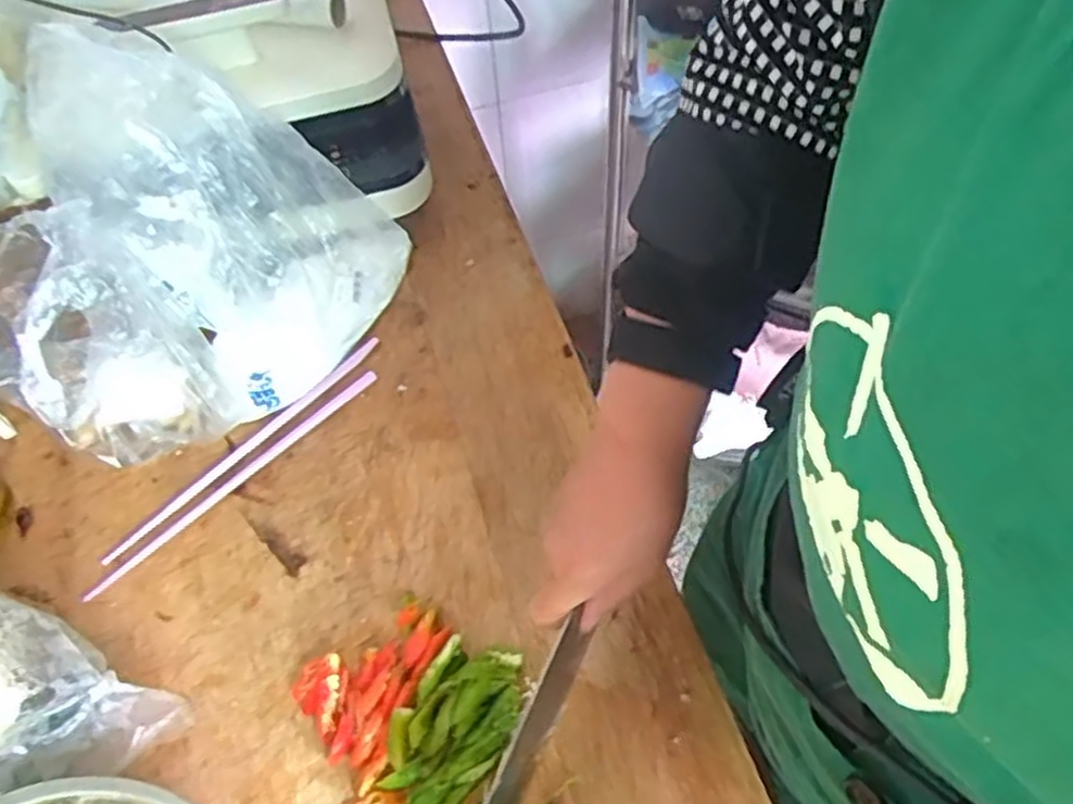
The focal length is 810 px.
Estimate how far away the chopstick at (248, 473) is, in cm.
57.0
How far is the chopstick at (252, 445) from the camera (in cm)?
58.3
